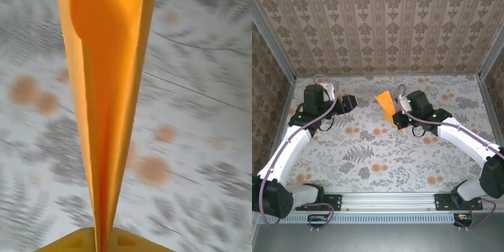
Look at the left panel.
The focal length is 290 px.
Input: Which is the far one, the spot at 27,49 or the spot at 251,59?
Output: the spot at 27,49
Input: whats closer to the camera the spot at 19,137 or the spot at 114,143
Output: the spot at 114,143
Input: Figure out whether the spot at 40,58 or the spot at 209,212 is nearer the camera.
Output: the spot at 209,212
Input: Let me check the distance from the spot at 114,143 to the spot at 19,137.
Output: 28.9 centimeters
